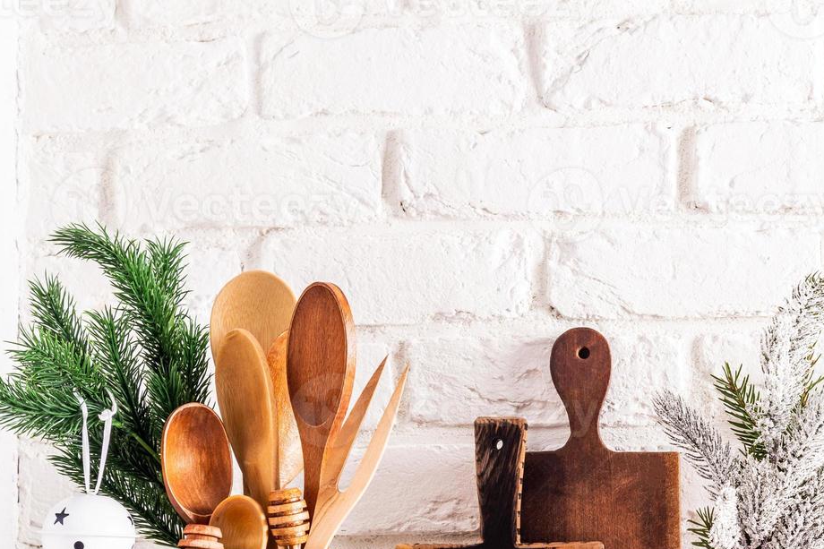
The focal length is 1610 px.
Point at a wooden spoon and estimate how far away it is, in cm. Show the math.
Position in the image: (321, 375)
Edge pixels: (313, 510), (326, 283)
Size in the image = sqrt((326 - 313)**2 + (510 - 283)**2) = 227 px
Physical size ~ 13.6 cm
Distance = focal length * physical size / size in the image = 1610 * 13.6 / 227 = 96.5 cm
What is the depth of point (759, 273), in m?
1.12
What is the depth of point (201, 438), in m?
0.95
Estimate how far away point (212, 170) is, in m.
1.14
